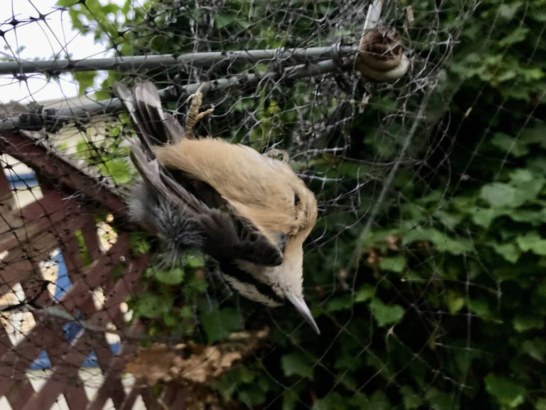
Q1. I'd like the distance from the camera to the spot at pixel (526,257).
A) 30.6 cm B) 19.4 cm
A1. A)

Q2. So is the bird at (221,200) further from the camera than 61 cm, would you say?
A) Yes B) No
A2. B)

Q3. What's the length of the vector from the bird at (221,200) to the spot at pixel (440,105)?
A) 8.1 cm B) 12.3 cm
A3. B)

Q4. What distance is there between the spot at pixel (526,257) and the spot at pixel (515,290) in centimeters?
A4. 1.8 cm

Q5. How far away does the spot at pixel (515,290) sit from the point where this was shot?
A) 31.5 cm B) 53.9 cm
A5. A)

